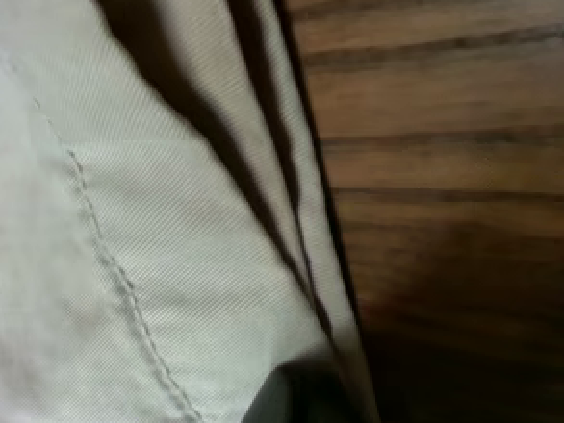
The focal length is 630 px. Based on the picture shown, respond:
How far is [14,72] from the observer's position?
0.093 meters

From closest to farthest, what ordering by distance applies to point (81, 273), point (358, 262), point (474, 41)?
point (474, 41) < point (358, 262) < point (81, 273)

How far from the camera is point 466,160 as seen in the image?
64mm

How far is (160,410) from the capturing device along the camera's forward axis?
4.08 inches

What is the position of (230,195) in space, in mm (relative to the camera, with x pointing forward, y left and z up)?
(81, 7, 2)

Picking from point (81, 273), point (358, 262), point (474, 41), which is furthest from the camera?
point (81, 273)

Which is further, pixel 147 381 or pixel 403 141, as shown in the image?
pixel 147 381

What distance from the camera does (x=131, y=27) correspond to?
0.079 metres

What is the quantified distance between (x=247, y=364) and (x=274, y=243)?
2.1 cm

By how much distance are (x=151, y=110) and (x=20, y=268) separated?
0.047 metres

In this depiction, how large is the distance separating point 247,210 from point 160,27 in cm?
2.5

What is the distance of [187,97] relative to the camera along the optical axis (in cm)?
7.9

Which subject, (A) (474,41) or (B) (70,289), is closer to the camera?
(A) (474,41)

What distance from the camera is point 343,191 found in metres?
0.075

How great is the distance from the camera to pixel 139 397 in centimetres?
10.5

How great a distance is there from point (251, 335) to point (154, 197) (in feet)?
0.077

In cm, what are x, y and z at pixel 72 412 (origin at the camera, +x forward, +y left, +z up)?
(11.6, 3.8, -3.6)

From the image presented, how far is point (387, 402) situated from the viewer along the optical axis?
8.8 centimetres

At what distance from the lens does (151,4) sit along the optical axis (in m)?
0.076

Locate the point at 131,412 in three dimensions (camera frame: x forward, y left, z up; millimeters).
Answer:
(107, 25, -34)

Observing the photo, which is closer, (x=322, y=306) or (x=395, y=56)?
(x=395, y=56)
